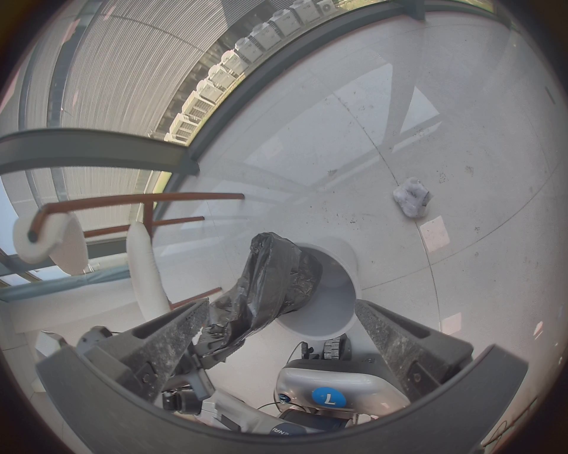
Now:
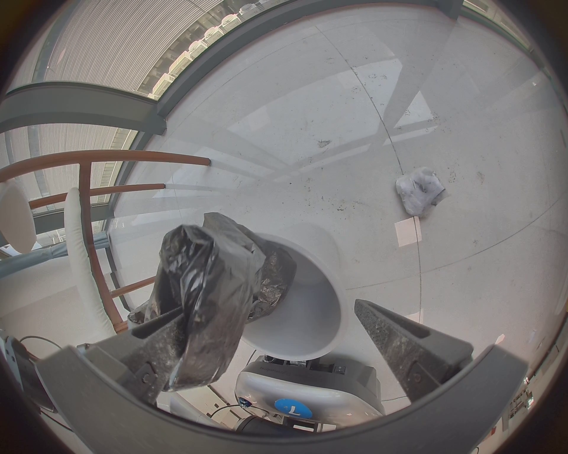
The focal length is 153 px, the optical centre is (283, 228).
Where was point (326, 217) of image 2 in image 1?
[342, 230]
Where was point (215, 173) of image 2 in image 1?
[249, 205]
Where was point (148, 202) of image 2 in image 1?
[187, 232]
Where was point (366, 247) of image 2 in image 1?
[378, 249]
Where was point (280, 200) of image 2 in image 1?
[304, 220]
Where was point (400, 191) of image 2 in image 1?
[397, 199]
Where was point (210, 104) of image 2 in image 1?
[236, 148]
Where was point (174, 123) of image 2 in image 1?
[206, 164]
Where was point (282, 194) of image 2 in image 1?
[305, 216]
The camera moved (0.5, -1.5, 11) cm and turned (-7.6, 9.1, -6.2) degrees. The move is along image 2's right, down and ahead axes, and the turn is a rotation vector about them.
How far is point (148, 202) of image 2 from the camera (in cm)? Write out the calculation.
In image 1: (187, 232)
Lens distortion: too large to triangulate
Depth ≈ 71.1 cm
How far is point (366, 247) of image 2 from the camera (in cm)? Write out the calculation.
In image 1: (378, 249)
Lens distortion: too large to triangulate
Depth ≈ 35.9 cm
